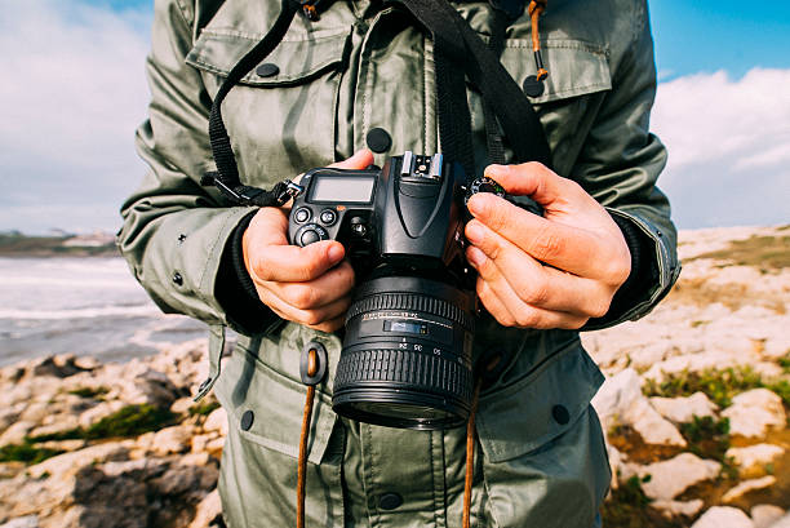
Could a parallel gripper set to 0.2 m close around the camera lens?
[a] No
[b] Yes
b
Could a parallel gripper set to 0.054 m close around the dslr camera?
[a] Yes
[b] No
b
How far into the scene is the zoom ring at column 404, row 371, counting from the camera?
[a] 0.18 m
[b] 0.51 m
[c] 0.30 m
c
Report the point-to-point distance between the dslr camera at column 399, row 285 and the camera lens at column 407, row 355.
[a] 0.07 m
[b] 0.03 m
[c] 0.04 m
c
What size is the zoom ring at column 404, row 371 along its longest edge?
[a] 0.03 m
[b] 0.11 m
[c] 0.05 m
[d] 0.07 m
d
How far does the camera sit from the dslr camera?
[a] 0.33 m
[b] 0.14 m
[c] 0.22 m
a
